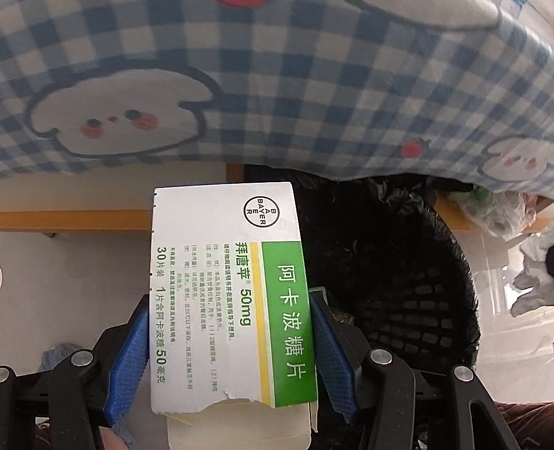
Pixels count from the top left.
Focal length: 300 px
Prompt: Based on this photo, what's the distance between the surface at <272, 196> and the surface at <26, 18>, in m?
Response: I get 0.143 m.

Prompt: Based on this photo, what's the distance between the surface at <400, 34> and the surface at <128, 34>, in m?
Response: I get 0.123 m.

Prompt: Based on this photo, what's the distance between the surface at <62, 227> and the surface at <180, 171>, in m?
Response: I get 0.199 m.

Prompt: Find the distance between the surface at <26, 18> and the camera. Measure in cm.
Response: 7.2 cm or so.

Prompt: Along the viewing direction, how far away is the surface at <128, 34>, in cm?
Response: Around 10.0 cm.

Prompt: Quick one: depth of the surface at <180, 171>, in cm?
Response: Maybe 26.4 cm.

